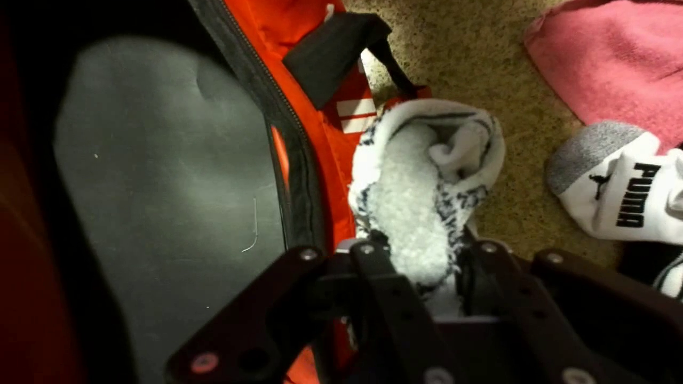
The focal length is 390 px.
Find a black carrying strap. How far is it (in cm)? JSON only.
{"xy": [321, 59], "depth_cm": 22.5}
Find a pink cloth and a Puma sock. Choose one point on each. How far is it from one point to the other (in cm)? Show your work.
Pink cloth: at (603, 44), depth ≈ 31.8 cm
Puma sock: at (615, 183), depth ≈ 30.6 cm
Difference in the image plane ≈ 11.3 cm
Depth difference = 31.8 - 30.6 = 1.2 cm
Distance = sqrt(difference in the image plane^2 + depth difference^2) = sqrt(11.3^2 + 1.2^2) = 11.4 cm
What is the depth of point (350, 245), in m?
0.135
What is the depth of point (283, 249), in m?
0.349
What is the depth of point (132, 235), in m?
0.357
